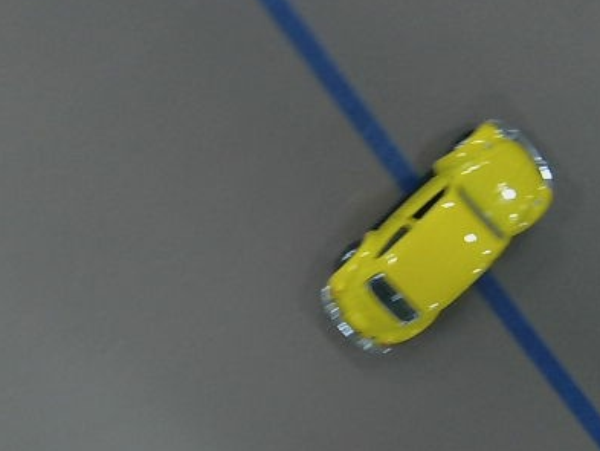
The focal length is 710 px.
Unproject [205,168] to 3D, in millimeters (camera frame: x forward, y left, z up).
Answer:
(317, 42, 25)

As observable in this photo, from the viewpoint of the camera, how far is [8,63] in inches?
11.98

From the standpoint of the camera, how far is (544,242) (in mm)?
338

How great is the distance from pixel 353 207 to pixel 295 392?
9.1 centimetres

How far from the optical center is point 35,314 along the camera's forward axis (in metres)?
0.313

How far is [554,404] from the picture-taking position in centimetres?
34.3

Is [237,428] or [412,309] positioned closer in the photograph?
[412,309]

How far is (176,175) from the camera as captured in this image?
31.5 centimetres

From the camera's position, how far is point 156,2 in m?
0.309

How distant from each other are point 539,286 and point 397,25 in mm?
139

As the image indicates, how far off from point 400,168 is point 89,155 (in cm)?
13.9

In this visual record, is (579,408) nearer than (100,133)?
No

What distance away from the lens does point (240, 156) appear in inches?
12.52

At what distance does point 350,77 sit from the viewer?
1.054 ft

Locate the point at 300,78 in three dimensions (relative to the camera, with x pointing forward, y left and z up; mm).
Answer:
(318, 0, 65)

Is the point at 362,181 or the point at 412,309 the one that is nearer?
the point at 412,309

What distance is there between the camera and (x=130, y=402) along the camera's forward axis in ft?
1.054

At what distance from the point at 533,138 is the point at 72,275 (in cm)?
22.0

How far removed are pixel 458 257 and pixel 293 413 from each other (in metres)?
0.106

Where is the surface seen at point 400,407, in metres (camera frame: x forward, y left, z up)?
(0.336, -0.048, -0.087)

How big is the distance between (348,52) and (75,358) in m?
0.184
